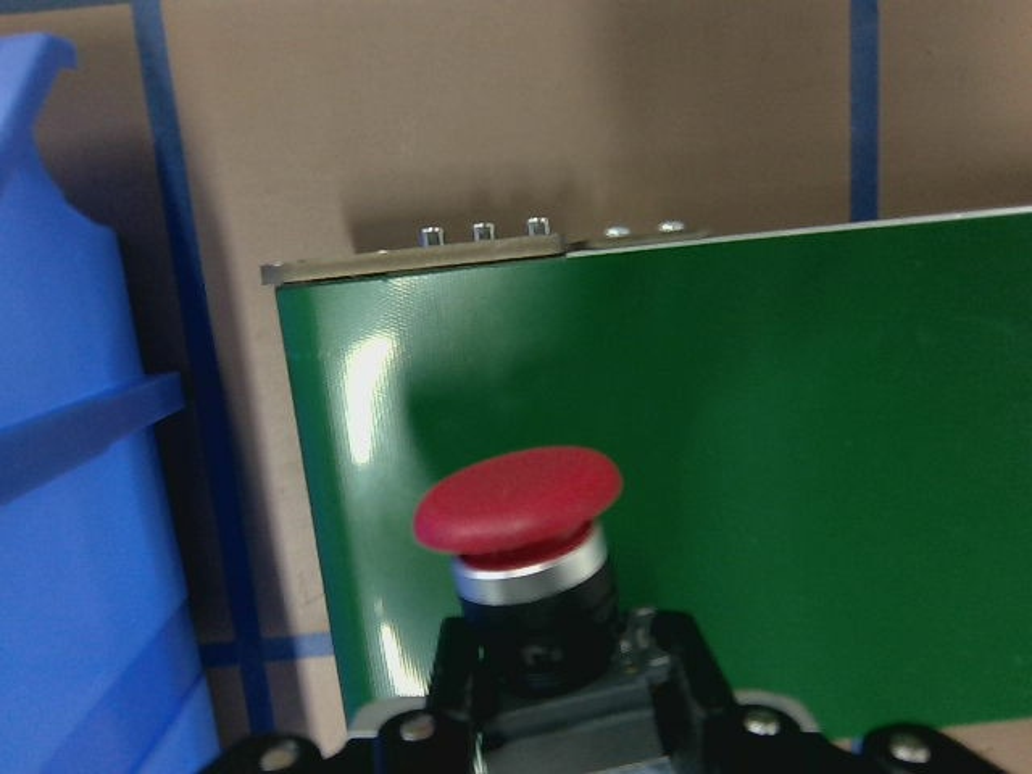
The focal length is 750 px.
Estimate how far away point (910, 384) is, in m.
0.208
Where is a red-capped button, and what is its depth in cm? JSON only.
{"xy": [507, 503], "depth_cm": 14.4}
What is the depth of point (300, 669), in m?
0.294
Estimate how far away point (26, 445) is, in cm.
18.2
